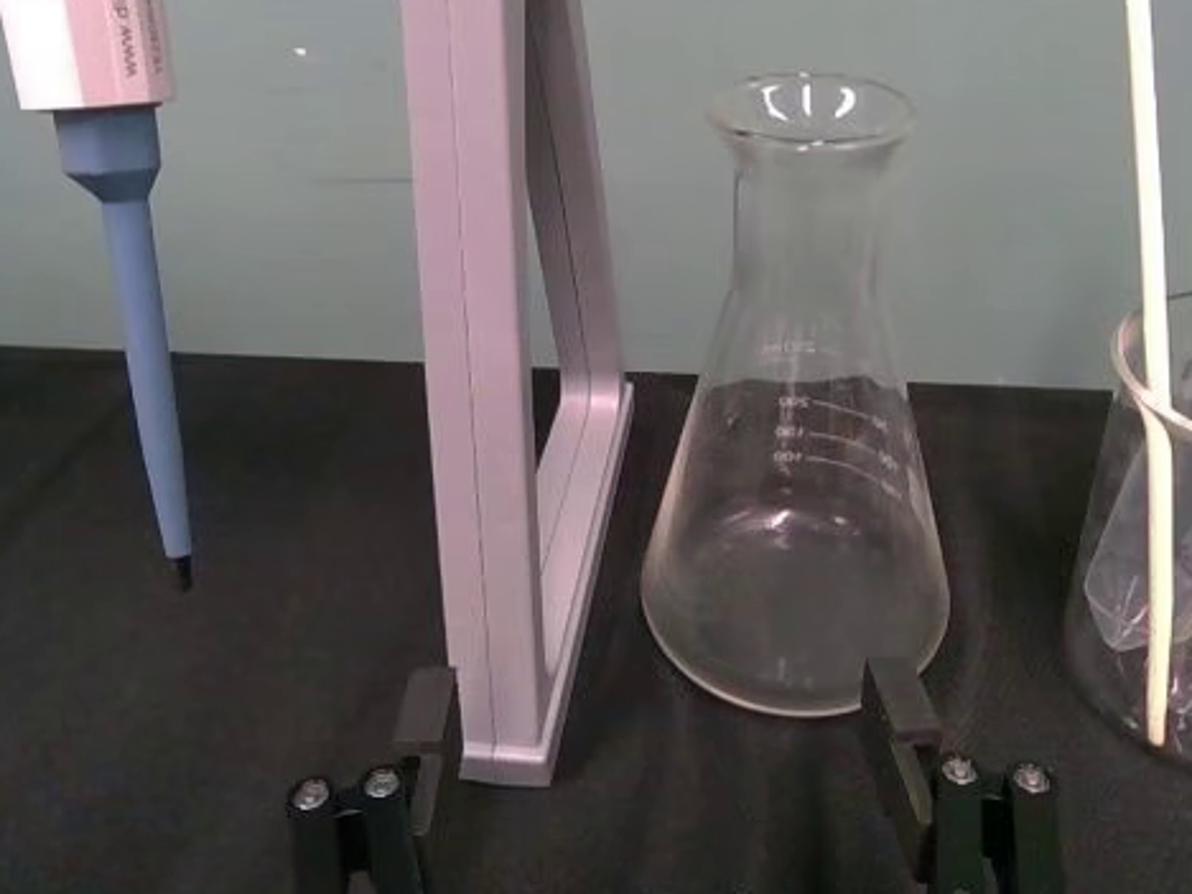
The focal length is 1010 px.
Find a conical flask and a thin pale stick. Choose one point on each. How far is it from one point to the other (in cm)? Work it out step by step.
Conical flask: pixel (795, 459), depth ≈ 22.4 cm
Thin pale stick: pixel (1155, 281), depth ≈ 22.9 cm
Offset across the image ≈ 9.3 cm
Depth offset = 22.9 − 22.4 = 0.5 cm
Straight-line distance = √(offset across the image² + depth offset²) = √(9.3² + 0.5²) = 9.3 cm
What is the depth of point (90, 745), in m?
0.265
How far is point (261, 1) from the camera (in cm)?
62.1
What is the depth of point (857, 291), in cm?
21.8
